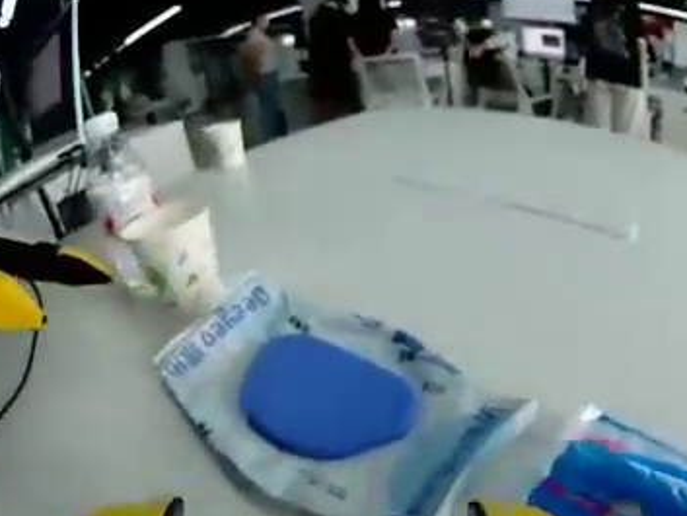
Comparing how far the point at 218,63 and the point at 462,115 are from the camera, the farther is the point at 218,63.
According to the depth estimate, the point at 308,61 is 3.29 m from the camera.
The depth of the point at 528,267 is 0.32 m.
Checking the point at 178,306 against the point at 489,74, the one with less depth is the point at 178,306.
